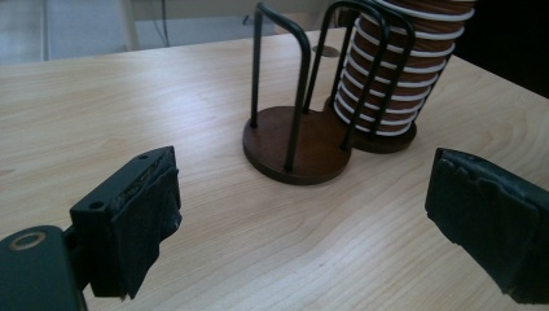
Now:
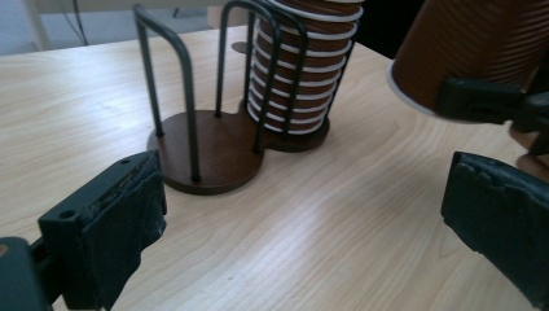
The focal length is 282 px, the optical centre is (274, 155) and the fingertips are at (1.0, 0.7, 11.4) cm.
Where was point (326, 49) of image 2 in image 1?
[431, 50]
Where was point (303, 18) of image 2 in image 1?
[411, 17]
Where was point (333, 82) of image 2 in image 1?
[429, 84]
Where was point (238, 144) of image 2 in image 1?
[327, 140]
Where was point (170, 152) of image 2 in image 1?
[263, 142]
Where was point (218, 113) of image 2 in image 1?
[305, 110]
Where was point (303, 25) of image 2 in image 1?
[412, 24]
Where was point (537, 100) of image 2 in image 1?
out of view
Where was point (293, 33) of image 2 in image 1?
[400, 32]
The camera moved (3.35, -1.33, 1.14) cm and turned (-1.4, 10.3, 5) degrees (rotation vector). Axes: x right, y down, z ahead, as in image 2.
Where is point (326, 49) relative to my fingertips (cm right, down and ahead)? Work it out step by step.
Same point in image 1: (431, 50)
Lens distortion: small
Corrected for the turn = (431, 50) rotated by (1.4, -10.3, -5) degrees = (362, 40)
Parallax in x = 362 − 326 = 36 px
Pixels from centre = 362 − 274 = 88 px
Depth = (focal length × move right − pixels from centre × move ahead) / parallax = (282 × 3.35 − 88 × 1.14) / 36 = (944.7 − 100.32) / 36 = 844.38 / 36 = 23.5 cm
Right of the camera = (x − centre x) × depth / focal length = (326 − 274) × 23.5 / 282 = 4.3 cm
Down from the camera = (y − centre y) × depth / focal length = (49 − 155) × 23.5 / 282 = -8.8 cm
Offset = (right, down, depth) − fingertips = (4.3, -8.8, 23.5) − (1.0, 0.7, 11.4) = (3.3, -9.5, 12.1) cm
Between the fingers? no
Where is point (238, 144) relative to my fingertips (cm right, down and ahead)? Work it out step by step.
Same point in image 1: (327, 140)
Lens distortion: small
Corrected for the turn = (327, 140) rotated by (1.4, -10.3, -5) degrees = (274, 131)
Parallax in x = 274 − 238 = 36 px
Pixels from centre = 274 − 274 = 0 px
Depth = (focal length × move right − pixels from centre × move ahead) / parallax = (282 × 3.35 − 0 × 1.14) / 36 = (944.7 − 0) / 36 = 944.7 / 36 = 26.2 cm
Right of the camera = (x − centre x) × depth / focal length = (238 − 274) × 26.2 / 282 = -3.3 cm
Down from the camera = (y − centre y) × depth / focal length = (144 − 155) × 26.2 / 282 = -1.0 cm
Offset = (right, down, depth) − fingertips = (-3.3, -1.0, 26.2) − (1.0, 0.7, 11.4) = (-4.3, -1.7, 14.8) cm
Between the fingers? no
